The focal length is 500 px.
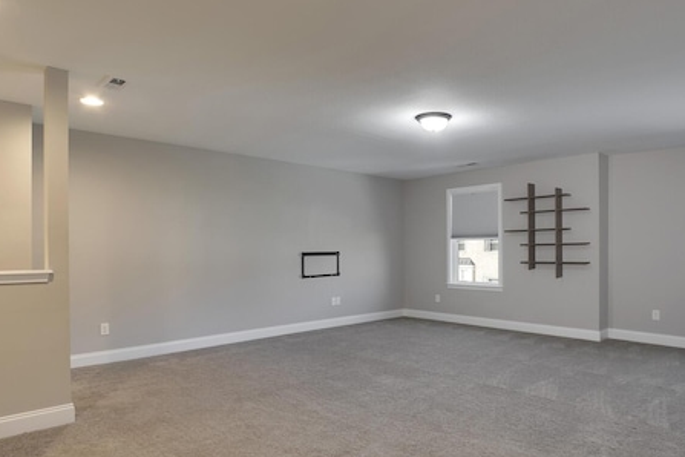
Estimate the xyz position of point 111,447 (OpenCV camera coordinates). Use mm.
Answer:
(-1374, 1306, 3046)

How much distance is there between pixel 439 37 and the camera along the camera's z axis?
9.56 ft

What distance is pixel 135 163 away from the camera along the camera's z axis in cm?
560

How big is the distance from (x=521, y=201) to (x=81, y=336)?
18.5 ft

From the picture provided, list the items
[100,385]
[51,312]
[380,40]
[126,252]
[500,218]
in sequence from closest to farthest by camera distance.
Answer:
[380,40] → [51,312] → [100,385] → [126,252] → [500,218]

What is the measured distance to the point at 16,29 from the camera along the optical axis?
9.81 ft

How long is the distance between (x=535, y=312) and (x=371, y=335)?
227 centimetres

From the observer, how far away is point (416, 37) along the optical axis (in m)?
2.92

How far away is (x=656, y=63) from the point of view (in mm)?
3219

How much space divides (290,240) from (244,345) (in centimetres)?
161

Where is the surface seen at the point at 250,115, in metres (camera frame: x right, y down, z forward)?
(-0.82, -1.02, 4.68)

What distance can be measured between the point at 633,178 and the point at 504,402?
388 cm

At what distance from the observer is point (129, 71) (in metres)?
3.59

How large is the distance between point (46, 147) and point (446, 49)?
8.98ft

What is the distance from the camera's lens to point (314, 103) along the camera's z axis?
14.0ft

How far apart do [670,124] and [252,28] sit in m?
4.10

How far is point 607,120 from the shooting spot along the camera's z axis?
15.1ft

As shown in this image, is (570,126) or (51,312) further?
(570,126)

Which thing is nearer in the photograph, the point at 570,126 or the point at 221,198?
the point at 570,126

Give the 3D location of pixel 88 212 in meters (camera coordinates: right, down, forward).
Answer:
(-2.56, -0.15, 5.27)

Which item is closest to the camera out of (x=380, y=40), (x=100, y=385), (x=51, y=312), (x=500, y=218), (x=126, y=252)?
(x=380, y=40)

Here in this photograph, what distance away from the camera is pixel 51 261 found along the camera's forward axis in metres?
3.54

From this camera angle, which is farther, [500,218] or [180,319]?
[500,218]
